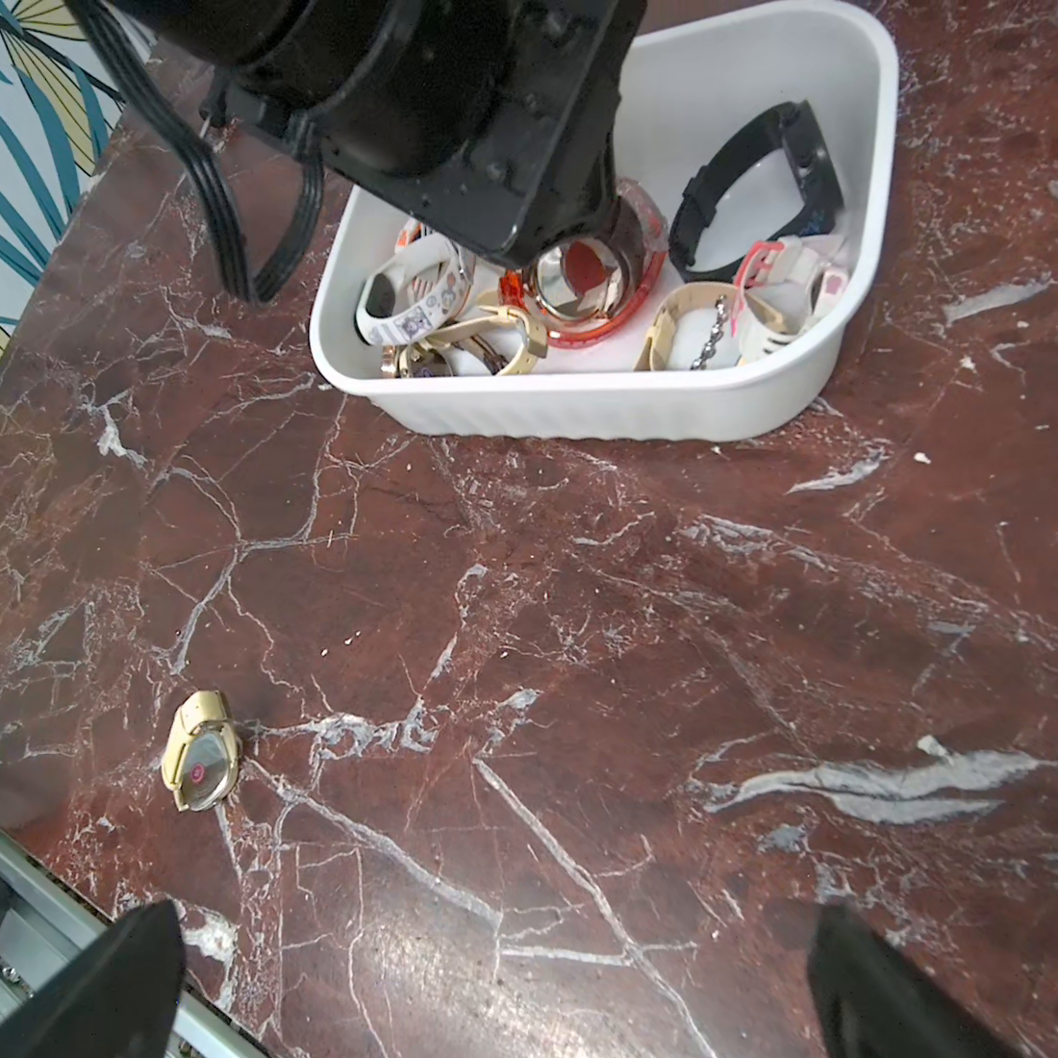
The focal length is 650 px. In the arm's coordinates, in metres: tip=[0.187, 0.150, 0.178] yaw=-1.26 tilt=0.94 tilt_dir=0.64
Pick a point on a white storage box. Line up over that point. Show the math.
White storage box: pixel (706, 74)
Spot straight below the gripper: (673, 897)
Offset right in the image ≈ 0.059 m
Offset up in the image ≈ 0.310 m
Image right, in the arm's axes = (cos(yaw), sin(yaw)) = (cos(-1.26), sin(-1.26)) = (0.306, -0.952)
Image up, in the arm's axes = (-sin(yaw), cos(yaw)) = (0.952, 0.306)
Move = offset right · image right + offset up · image up = 0.059 · (0.306, -0.952) + 0.310 · (0.952, 0.306) = (0.313, 0.039) m
Target = tip + move = (0.187, 0.150) + (0.313, 0.039) = (0.500, 0.189) m
Distance to move = √(0.313² + 0.039²) = 0.315 m
Lined up to begin with (within 0.02 m)? 0.315 ≥ 0.02, so no
